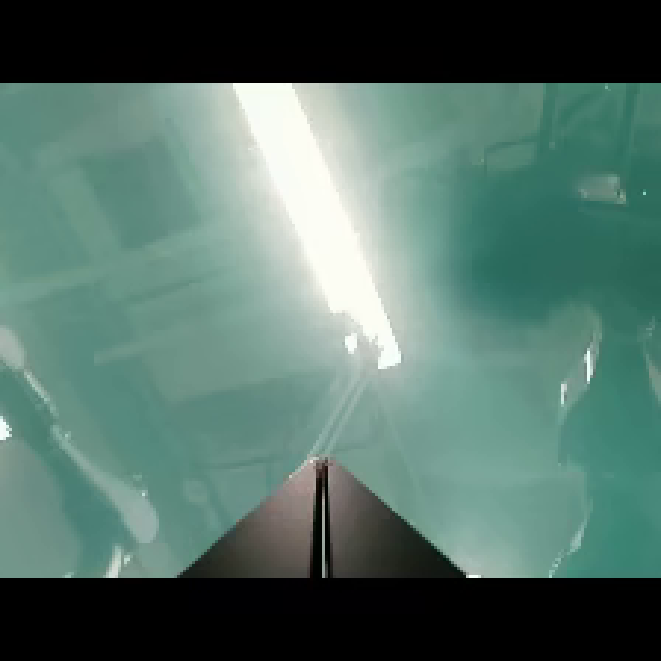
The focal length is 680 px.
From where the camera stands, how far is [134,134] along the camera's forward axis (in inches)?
8.35

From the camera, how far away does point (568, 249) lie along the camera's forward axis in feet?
0.63

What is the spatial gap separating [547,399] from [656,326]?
0.125 feet

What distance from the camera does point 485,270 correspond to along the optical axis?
0.657ft

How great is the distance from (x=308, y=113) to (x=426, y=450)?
0.389 feet

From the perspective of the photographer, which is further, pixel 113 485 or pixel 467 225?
pixel 113 485

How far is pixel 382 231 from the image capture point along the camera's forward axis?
0.20 meters

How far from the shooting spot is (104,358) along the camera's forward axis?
10.20 inches

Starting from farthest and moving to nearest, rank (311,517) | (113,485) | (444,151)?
1. (113,485)
2. (444,151)
3. (311,517)

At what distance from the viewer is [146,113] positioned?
0.682 feet

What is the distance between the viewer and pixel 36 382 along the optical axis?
27.5 cm

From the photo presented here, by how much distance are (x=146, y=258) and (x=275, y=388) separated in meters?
0.06

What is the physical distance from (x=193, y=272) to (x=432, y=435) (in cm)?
9.9

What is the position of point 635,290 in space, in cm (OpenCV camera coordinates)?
(9.8, -2.2, 19.1)

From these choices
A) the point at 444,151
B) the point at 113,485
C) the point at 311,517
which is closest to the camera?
the point at 311,517

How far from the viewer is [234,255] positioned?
0.22 metres

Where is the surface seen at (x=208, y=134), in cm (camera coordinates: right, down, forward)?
(-2.4, -7.1, 20.5)

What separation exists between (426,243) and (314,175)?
0.128 feet

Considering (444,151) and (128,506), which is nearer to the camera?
(444,151)

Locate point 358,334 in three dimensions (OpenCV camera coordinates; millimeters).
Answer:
(24, -11, 223)

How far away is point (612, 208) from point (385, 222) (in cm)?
6.1

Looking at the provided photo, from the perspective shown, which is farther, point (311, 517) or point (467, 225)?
point (467, 225)

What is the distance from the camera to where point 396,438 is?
0.24 meters
